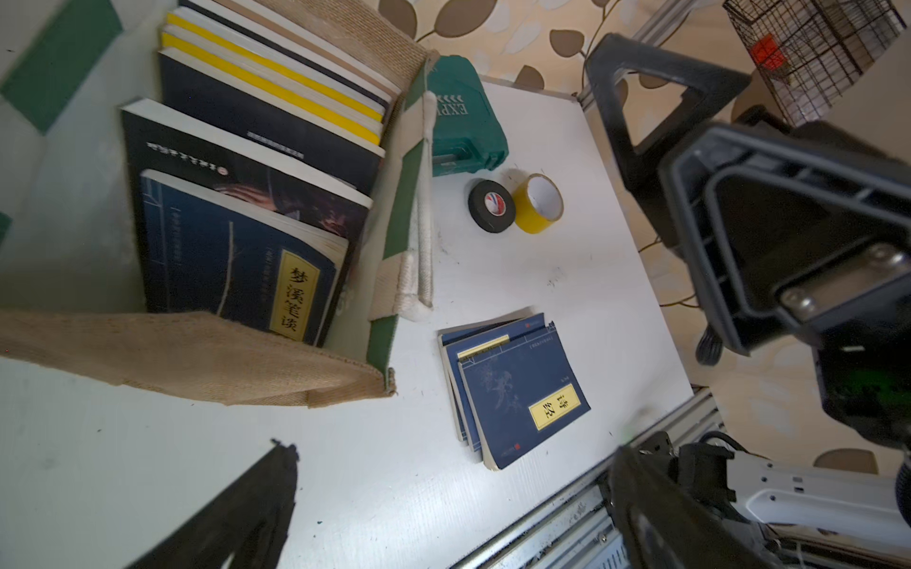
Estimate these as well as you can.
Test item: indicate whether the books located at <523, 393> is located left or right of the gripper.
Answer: To line up with the books located at <523, 393>, the gripper must shift right.
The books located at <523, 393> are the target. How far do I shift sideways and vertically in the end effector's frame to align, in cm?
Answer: In the gripper's frame, pointing the fingers straight at the books located at <523, 393> calls for a shift of 9.6 cm right and 23.6 cm down.
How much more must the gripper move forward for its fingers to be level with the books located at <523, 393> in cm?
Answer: In the pointing direction, the distance still to close between the jaws and the books located at <523, 393> is 26.3 cm.
